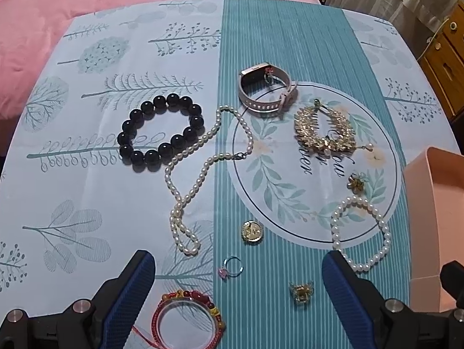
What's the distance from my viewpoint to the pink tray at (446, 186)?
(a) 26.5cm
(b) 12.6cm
a
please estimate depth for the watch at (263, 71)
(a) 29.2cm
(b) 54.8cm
a
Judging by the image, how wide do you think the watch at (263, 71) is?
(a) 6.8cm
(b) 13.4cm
a
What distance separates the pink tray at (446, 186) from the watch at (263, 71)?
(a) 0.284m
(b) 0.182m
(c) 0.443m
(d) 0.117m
a
